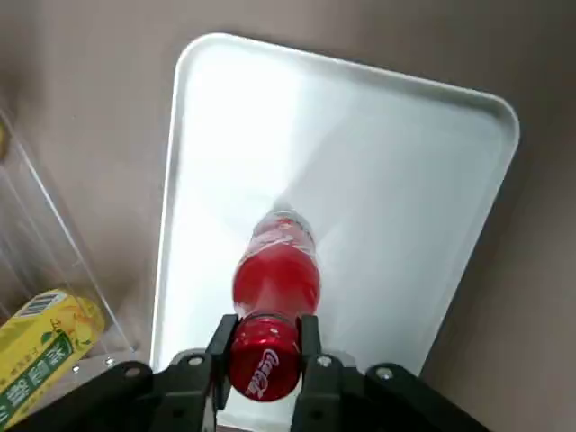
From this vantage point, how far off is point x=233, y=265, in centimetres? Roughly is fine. 32 centimetres.
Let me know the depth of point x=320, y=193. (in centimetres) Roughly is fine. 30 centimetres.
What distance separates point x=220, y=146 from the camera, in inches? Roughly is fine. 11 inches.
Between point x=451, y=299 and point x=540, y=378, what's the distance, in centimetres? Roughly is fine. 14 centimetres.
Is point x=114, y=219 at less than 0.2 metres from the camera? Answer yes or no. No.
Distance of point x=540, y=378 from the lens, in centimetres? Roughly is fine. 35 centimetres.
